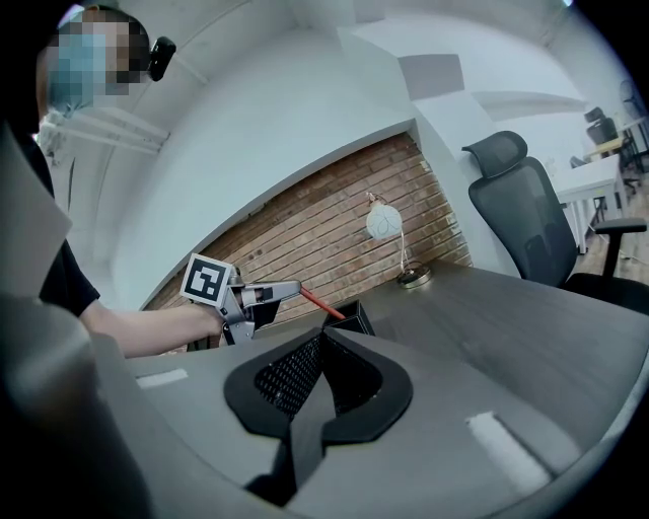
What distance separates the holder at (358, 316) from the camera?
It's roughly 12.0 inches from the lens.

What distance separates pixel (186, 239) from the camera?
It's roughly 32.6 inches from the lens.

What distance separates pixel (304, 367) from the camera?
It's roughly 3.2 inches from the lens.

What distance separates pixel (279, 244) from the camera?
It's roughly 33.0 inches from the lens.

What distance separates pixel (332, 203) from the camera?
It's roughly 30.1 inches from the lens.

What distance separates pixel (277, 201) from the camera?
It's roughly 32.3 inches from the lens.

